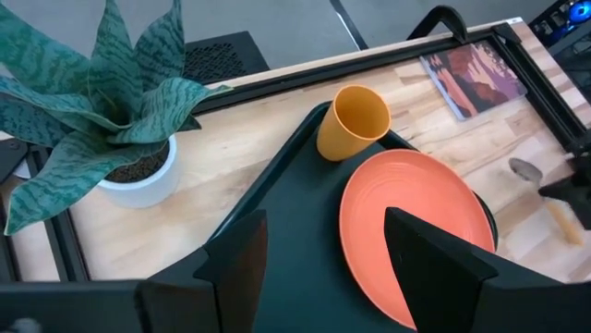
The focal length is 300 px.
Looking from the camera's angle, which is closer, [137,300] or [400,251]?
[137,300]

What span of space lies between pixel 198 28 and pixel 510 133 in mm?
1425

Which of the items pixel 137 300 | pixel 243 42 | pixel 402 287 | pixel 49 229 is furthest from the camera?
pixel 243 42

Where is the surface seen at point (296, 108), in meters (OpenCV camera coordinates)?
(-0.002, -0.096, 0.471)

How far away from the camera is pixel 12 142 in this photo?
31.9 centimetres

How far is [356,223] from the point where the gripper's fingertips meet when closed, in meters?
0.316

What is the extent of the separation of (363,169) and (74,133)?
33.0cm

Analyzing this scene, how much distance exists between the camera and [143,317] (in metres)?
0.037

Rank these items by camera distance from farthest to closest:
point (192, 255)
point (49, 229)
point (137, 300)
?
point (49, 229) → point (192, 255) → point (137, 300)

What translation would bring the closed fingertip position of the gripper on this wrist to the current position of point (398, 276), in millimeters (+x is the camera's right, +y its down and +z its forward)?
(22, 15, -14)

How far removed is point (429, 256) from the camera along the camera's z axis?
76 millimetres

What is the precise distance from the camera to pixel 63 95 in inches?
8.15

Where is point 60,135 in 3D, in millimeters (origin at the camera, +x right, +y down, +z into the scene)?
(-183, -26, 227)

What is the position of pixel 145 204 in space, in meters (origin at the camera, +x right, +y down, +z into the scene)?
(-0.176, 0.040, 0.342)

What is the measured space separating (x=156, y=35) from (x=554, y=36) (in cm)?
278.6

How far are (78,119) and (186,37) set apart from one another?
1397 mm

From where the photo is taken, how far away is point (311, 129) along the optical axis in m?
0.455

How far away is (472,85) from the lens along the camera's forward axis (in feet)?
2.003

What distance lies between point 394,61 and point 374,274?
15.52 inches

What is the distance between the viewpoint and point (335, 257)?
0.398 m

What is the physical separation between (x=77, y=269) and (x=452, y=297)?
0.358 m

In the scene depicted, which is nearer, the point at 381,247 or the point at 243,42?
the point at 381,247

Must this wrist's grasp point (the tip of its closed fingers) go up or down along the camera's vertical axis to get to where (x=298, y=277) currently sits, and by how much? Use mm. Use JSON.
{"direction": "down", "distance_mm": 117}

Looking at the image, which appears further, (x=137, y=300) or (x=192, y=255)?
(x=192, y=255)

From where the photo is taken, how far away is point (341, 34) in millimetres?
1738

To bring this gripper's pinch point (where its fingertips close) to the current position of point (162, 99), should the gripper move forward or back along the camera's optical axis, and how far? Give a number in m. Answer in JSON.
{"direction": "forward", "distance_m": 0.108}

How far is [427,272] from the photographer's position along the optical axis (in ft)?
0.255
